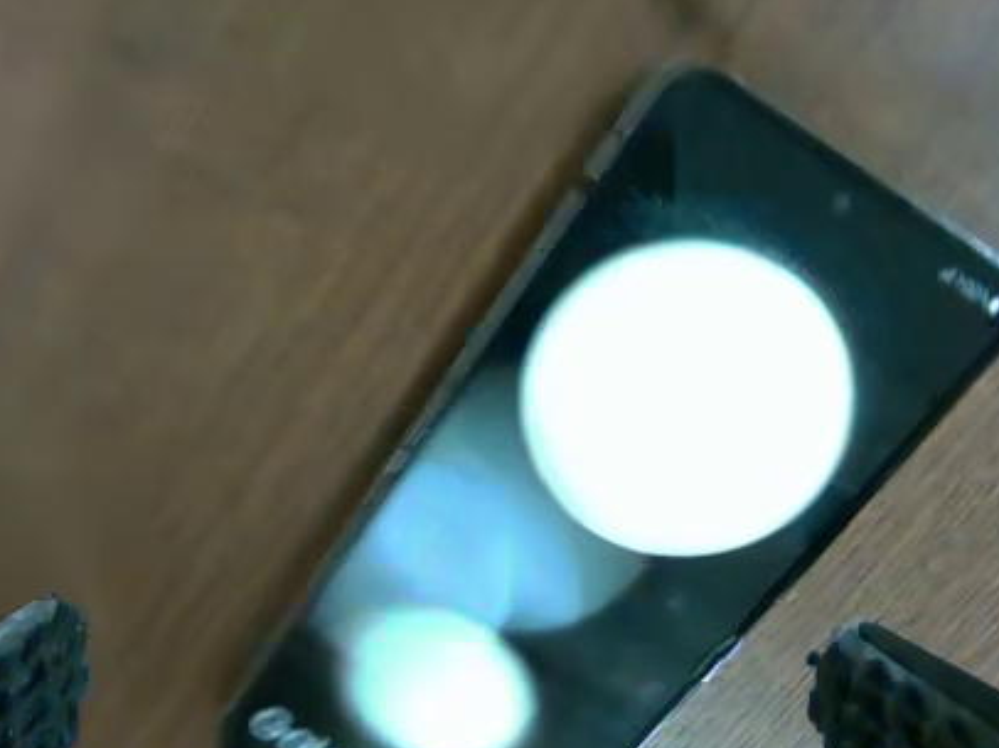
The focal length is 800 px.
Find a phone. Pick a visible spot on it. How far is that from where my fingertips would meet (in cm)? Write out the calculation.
Where the fingertips would meet: pixel (458, 661), depth ≈ 9.5 cm
Phone: pixel (746, 323), depth ≈ 14.3 cm
Forward = object depth - fingertip depth = 14.3 - 9.5 = 4.8 cm
Right of the fingertips ≈ 5.1 cm
Down from the fingertips ≈ -4.4 cm
Distance = √(forward² + right² + down²) = √(4.8² + 5.1² + (-4.4)²) = 8.3 cm
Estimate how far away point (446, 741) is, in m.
0.17
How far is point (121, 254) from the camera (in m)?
0.17
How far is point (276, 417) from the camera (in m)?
0.17
